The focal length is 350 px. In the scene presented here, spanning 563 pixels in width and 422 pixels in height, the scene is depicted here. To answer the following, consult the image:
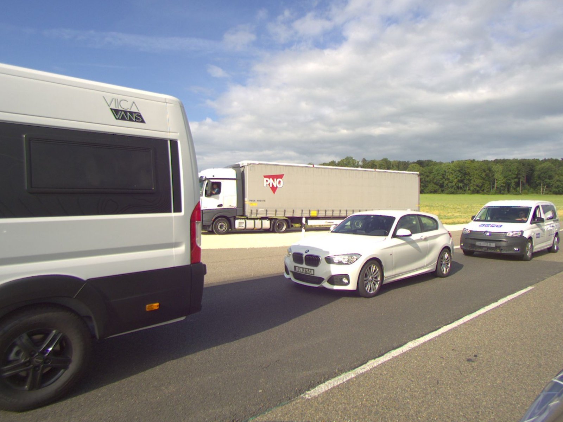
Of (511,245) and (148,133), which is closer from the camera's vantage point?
(148,133)

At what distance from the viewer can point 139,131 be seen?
122 inches

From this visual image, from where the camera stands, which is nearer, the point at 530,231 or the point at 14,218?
the point at 14,218

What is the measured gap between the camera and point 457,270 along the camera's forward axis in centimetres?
818

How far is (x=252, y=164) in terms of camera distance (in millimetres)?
20106

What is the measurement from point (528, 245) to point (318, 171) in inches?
533

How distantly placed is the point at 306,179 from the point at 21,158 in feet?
60.0

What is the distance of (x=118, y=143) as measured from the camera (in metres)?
2.95

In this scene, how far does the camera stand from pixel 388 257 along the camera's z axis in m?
6.08

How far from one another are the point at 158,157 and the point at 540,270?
9.04 metres

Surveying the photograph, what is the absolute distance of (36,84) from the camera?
2627 millimetres

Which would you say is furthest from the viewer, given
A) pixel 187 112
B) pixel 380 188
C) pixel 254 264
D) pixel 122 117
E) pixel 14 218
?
pixel 380 188

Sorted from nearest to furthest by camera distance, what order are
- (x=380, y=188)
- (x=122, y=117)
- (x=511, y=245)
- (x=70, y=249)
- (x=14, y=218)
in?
(x=14, y=218) < (x=70, y=249) < (x=122, y=117) < (x=511, y=245) < (x=380, y=188)

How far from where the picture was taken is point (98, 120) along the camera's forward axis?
9.46ft

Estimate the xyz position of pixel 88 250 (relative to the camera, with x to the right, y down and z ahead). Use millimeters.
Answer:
(-1531, 304, 2784)

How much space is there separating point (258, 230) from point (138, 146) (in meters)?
19.7

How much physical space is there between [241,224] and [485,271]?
13.9m

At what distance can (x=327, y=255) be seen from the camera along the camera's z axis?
5.74 m

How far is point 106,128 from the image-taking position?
2918 mm

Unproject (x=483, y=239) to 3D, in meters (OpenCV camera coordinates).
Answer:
(5.95, 0.81, 10.30)

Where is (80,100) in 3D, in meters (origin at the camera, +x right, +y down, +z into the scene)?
(-1.62, -0.86, 2.82)

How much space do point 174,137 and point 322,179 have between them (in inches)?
759
